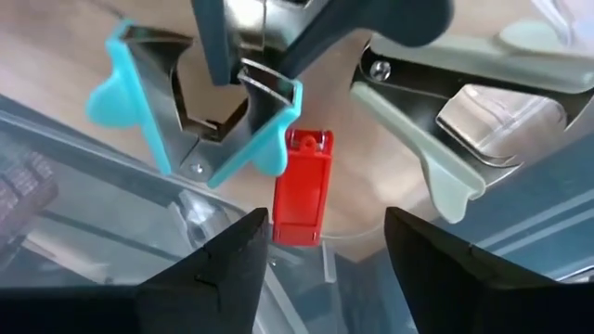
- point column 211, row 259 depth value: 2.7 inches
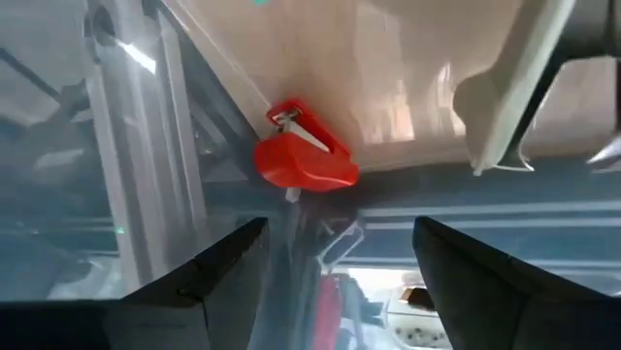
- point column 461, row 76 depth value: 3.7 inches
